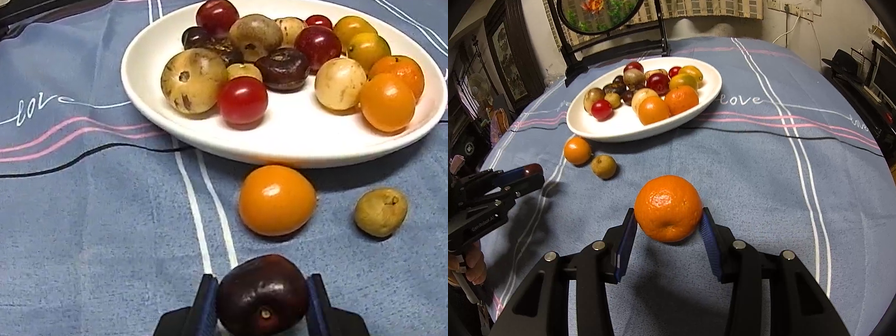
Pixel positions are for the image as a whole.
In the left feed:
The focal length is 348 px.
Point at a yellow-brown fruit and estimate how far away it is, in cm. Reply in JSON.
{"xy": [379, 211], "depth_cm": 16.5}
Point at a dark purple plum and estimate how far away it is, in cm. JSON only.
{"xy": [263, 297], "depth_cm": 10.6}
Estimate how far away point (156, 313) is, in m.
0.148
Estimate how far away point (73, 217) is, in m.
0.180
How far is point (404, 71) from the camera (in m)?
0.227
